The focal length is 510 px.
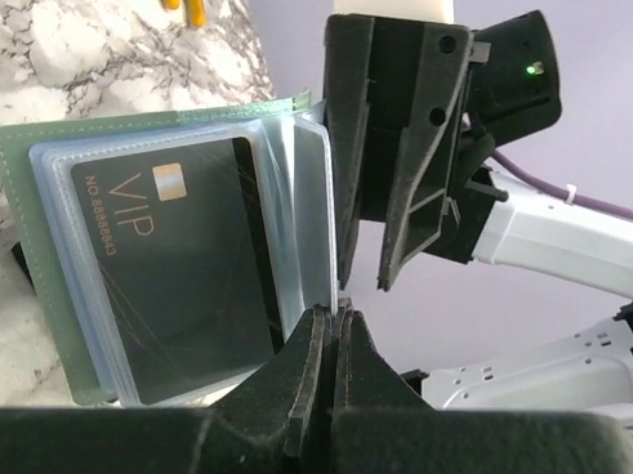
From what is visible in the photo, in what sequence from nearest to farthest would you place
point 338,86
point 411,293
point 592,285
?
1. point 338,86
2. point 592,285
3. point 411,293

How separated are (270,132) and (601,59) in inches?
24.65

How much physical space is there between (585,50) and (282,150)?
0.619 metres

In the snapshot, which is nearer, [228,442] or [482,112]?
[228,442]

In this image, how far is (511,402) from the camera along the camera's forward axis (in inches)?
16.84

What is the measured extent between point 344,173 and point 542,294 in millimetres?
622

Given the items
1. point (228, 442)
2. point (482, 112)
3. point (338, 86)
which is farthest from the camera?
point (482, 112)

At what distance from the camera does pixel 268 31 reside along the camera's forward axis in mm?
713

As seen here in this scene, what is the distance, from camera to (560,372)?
411mm

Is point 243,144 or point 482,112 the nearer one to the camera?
point 243,144

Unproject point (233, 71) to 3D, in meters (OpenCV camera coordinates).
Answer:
(-0.092, -0.187, 0.587)

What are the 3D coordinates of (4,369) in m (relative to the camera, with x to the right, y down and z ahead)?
(-0.146, 0.062, 0.245)

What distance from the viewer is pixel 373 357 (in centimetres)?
10.0

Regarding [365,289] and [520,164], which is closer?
[520,164]

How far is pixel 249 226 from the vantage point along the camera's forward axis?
15.5 cm

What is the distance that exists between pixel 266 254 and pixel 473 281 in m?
0.647

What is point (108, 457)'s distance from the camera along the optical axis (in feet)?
0.107

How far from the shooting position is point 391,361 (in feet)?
2.689

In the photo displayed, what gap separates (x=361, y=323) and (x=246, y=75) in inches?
21.67

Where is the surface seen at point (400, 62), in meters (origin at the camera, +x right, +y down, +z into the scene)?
(0.037, -0.076, 0.220)

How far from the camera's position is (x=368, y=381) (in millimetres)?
88

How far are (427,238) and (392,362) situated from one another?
24.07 inches

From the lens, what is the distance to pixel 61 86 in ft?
1.062
